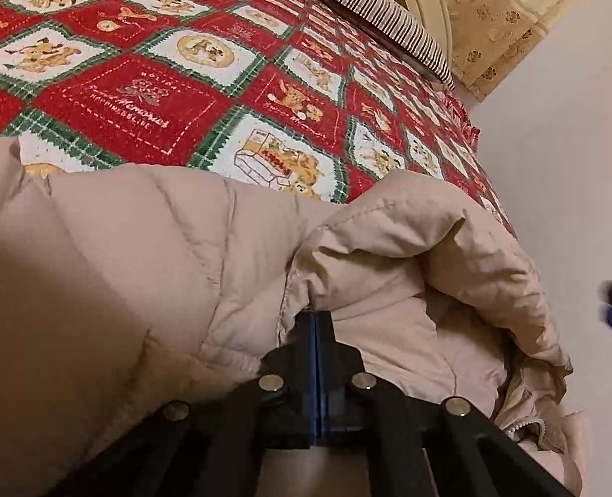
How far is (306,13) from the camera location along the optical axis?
495 mm

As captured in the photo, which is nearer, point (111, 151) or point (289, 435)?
point (289, 435)

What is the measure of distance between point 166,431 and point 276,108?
0.21m

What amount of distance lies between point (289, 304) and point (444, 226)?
0.07m

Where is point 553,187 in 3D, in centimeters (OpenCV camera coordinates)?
(117.0, -26.8, 105.4)

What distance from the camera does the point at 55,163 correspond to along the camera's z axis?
9.3cm

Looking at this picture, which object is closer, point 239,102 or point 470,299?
point 470,299

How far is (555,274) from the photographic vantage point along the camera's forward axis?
0.94m

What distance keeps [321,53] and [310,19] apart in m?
0.22

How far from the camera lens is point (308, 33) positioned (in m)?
0.40

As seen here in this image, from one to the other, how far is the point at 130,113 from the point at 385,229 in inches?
5.55

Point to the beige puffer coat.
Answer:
(104, 256)

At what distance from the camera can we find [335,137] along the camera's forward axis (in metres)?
0.24

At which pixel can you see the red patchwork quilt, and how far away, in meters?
(129, 63), 0.148 meters

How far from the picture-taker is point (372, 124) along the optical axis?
303 millimetres

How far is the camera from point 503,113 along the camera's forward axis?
3.902 ft

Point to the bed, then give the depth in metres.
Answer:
[184,63], 0.179 metres

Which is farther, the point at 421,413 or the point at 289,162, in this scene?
the point at 289,162

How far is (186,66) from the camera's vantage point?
17.8cm

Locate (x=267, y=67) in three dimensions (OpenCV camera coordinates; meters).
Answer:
(-0.036, -0.165, 0.242)
